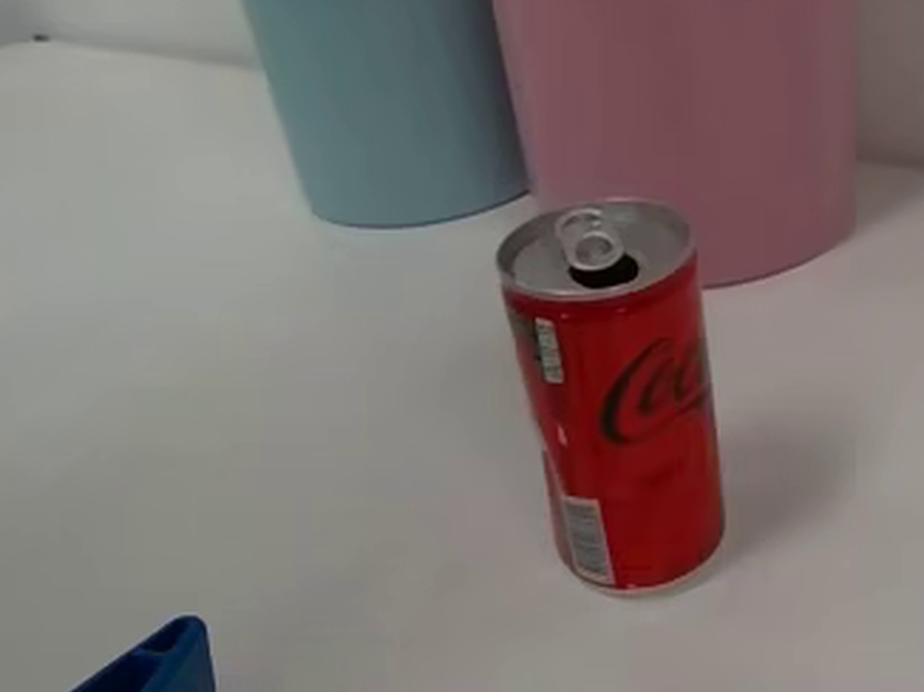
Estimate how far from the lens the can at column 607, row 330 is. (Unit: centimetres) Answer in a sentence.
From where the picture was taken, the can at column 607, row 330 is about 27.8 centimetres away.
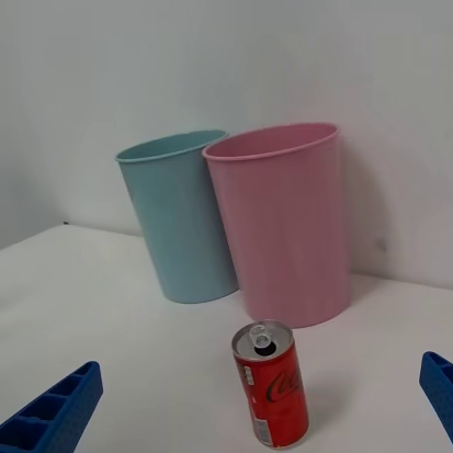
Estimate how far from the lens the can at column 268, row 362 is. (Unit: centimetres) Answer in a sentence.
From where the picture was taken, the can at column 268, row 362 is about 33.9 centimetres away.
